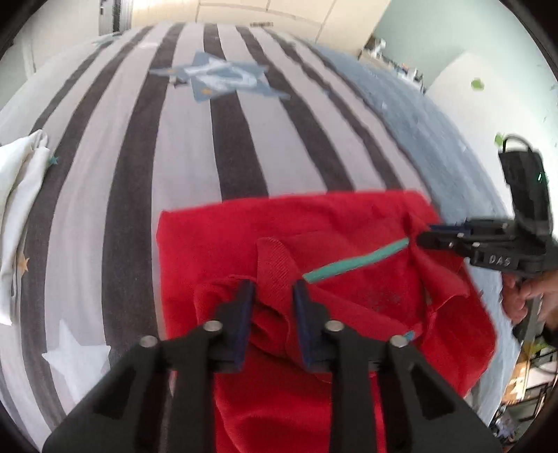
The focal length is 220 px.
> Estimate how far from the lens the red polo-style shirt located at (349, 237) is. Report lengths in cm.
17.3 cm.
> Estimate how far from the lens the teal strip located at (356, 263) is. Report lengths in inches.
6.3 in.
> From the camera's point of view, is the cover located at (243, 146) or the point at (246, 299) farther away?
The cover located at (243, 146).
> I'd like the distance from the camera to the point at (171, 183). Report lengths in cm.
16.4 cm.
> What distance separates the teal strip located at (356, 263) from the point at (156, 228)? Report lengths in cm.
15.6 cm.
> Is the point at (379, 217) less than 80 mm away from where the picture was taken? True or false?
False.
